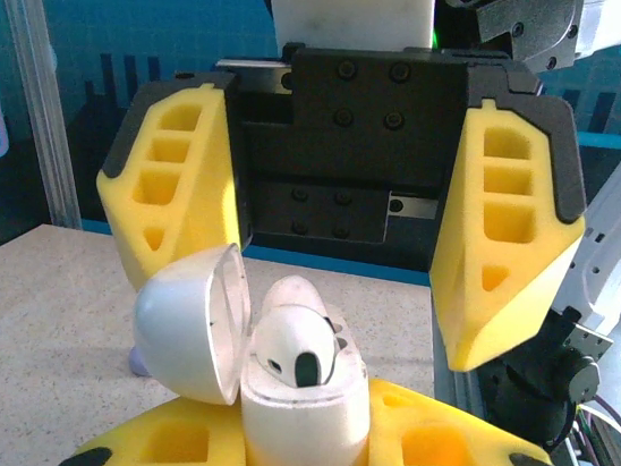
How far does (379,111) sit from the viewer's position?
14.0 cm

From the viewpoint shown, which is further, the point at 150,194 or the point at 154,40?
the point at 154,40

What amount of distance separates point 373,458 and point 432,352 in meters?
0.516

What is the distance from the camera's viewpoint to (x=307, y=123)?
0.480ft

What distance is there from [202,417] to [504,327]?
61mm

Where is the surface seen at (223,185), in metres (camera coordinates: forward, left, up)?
(0.128, 0.025, 0.014)

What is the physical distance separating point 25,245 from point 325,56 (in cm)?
77.4

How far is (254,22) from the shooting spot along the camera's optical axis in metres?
0.652

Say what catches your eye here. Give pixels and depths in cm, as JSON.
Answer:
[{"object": "lid", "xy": [184, 328], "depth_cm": 6.4}]

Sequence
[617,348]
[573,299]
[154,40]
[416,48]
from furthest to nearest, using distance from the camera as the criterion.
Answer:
[154,40]
[617,348]
[573,299]
[416,48]

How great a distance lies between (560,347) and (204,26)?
0.629 metres

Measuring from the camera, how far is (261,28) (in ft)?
2.146

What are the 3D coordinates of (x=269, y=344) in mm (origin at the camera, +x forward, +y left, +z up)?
(68, 6, -17)

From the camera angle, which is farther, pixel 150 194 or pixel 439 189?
pixel 439 189

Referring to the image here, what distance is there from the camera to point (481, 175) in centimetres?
10.1

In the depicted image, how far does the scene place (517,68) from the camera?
0.414 ft

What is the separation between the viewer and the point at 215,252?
80 millimetres

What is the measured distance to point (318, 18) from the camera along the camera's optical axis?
0.450 ft
